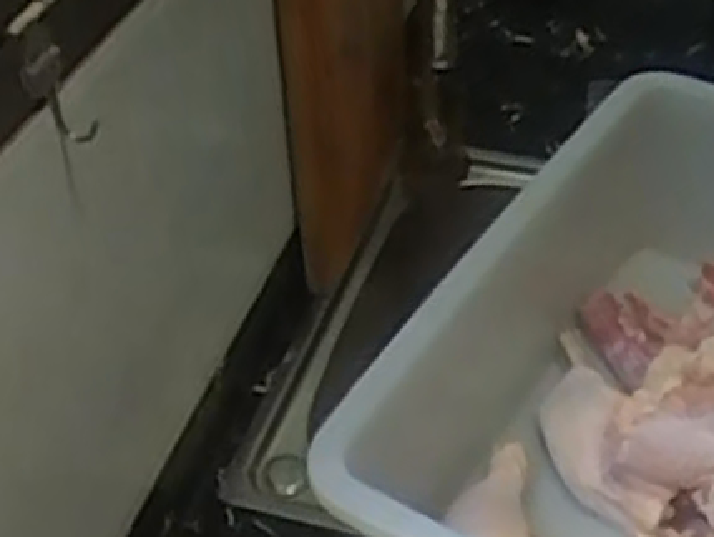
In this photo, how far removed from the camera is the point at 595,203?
2.562 feet

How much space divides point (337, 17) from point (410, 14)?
110 mm

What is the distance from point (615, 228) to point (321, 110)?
225 mm

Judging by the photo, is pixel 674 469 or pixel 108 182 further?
pixel 674 469

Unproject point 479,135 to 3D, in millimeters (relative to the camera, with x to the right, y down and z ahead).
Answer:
(105, -114, 973)

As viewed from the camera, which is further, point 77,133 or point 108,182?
point 108,182

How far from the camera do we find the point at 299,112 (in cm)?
76.6

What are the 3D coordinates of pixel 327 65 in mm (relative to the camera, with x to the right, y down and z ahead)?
(-20, -137, 765)

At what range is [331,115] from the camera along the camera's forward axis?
0.800m

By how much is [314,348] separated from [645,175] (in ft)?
0.900

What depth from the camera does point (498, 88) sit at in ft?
3.302

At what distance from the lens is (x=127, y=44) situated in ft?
1.853

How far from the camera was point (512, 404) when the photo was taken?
81.1cm

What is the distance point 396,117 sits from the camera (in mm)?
882

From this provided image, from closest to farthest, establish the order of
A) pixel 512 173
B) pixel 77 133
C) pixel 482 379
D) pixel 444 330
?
1. pixel 77 133
2. pixel 444 330
3. pixel 482 379
4. pixel 512 173

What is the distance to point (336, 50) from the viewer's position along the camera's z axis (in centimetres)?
76.3

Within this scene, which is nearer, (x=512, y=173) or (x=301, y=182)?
(x=301, y=182)

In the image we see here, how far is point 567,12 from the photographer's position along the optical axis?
41.88 inches

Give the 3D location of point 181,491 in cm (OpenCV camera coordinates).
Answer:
(-11.4, 14.4, 75.5)

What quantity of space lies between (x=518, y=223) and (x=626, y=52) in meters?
0.396

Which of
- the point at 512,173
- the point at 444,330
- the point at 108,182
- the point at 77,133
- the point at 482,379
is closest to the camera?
the point at 77,133

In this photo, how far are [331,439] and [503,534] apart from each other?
15.2cm

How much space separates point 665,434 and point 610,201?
0.171 metres
